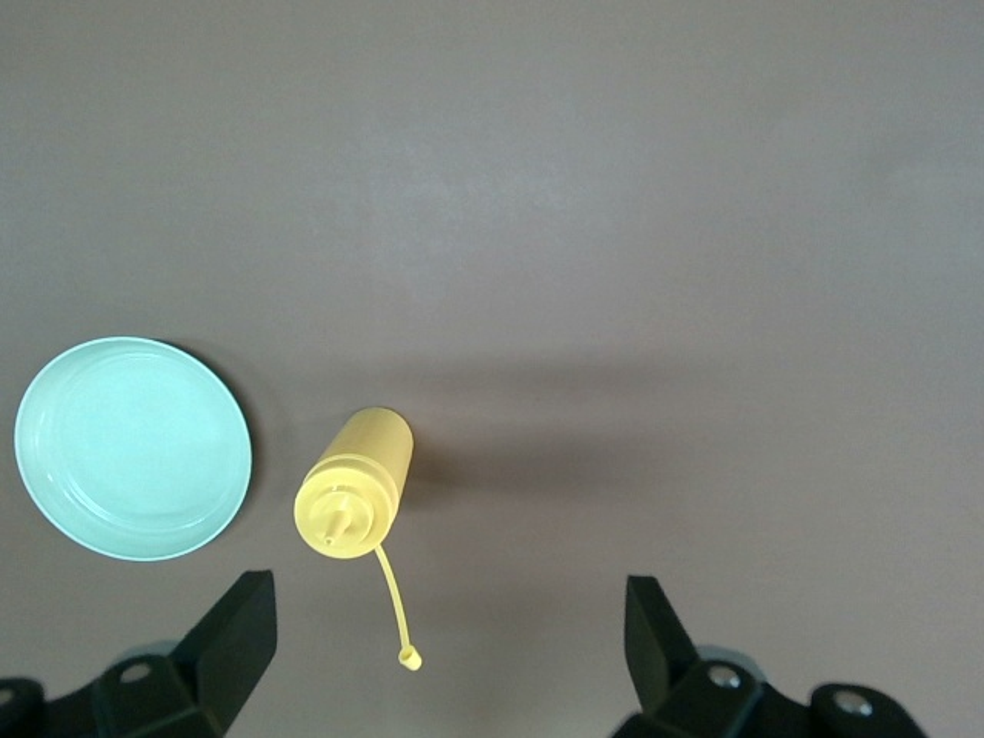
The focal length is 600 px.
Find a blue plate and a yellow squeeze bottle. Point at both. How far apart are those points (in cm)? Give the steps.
Blue plate: pixel (134, 460), depth ≈ 52.5 cm
Yellow squeeze bottle: pixel (346, 503), depth ≈ 36.8 cm
Difference across the image ≈ 22.9 cm
Depth difference = 52.5 - 36.8 = 15.7 cm
Total distance = √(difference across the image² + depth difference²) = √(22.9² + 15.7²) = 27.8 cm
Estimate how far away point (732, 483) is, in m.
0.548
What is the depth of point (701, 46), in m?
0.482
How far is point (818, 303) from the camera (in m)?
0.521
